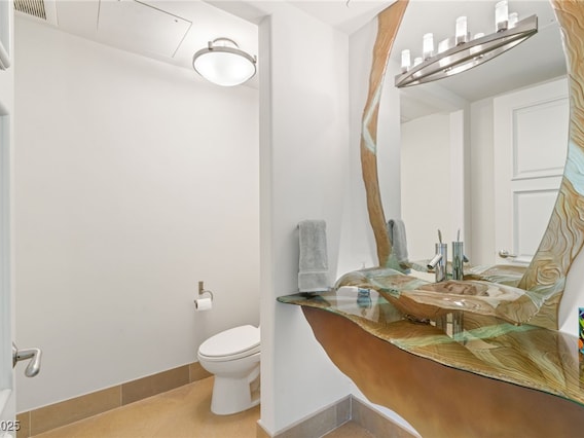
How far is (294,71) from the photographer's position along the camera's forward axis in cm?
158

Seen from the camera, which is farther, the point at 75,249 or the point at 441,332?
the point at 75,249

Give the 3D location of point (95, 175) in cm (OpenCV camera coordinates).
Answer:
(-132, -29, 195)

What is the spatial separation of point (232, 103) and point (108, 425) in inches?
98.3

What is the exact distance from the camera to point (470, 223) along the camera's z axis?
1.29 metres

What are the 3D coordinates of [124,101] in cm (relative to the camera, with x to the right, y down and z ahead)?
(-119, -84, 207)

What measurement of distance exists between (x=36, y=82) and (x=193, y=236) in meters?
1.37

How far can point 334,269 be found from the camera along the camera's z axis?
1.76 meters

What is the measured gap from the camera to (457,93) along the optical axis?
1302mm

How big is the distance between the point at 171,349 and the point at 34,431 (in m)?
0.82

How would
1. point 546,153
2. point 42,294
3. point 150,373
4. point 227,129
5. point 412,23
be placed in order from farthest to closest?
1. point 227,129
2. point 150,373
3. point 42,294
4. point 412,23
5. point 546,153

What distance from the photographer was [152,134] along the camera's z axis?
2.17 m

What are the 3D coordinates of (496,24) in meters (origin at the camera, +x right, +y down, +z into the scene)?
(0.81, -0.77, 1.15)

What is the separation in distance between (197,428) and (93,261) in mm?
1256

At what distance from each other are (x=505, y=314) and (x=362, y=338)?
57 centimetres

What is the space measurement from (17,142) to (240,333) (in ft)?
6.01

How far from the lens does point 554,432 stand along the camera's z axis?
798mm

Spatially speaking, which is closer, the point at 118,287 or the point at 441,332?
the point at 441,332

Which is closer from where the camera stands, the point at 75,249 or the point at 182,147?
the point at 75,249

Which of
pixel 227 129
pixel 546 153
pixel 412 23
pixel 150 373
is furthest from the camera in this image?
pixel 227 129

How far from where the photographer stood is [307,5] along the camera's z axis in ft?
5.16

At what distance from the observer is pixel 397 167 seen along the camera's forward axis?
158cm

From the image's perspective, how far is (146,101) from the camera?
215 centimetres
